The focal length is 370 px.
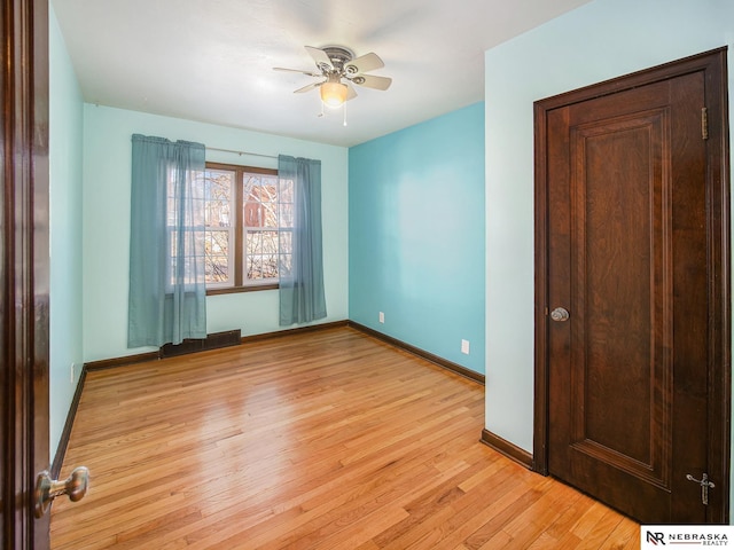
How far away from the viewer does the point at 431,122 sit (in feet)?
12.8

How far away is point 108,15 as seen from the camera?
2.10 meters

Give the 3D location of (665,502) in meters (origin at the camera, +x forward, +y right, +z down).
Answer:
(1.67, 1.37, 1.04)

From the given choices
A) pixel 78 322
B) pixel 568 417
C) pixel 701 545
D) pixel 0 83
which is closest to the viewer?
pixel 0 83

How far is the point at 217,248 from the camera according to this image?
4398mm

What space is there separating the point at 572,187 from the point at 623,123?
0.35 meters

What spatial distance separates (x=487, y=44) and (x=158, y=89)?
2.71 m

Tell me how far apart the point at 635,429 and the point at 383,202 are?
3504 mm

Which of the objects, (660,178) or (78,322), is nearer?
(660,178)

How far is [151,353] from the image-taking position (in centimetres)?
398

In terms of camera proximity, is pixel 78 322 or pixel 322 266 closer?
pixel 78 322

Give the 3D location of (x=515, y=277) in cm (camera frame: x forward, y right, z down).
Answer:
(225, 92, 2)

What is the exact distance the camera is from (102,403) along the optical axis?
299cm

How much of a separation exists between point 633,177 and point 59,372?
337 cm

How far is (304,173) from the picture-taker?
15.8 feet

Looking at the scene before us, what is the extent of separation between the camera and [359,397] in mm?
3137

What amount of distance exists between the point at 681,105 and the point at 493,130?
3.14 feet

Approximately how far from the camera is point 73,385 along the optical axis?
291 centimetres

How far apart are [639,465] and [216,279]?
13.9 feet

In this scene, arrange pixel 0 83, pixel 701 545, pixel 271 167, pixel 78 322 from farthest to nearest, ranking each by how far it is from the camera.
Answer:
1. pixel 271 167
2. pixel 78 322
3. pixel 701 545
4. pixel 0 83

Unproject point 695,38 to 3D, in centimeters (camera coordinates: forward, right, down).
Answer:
(153, 138, -99)

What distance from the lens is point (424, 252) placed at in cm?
407

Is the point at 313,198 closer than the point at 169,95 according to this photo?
No
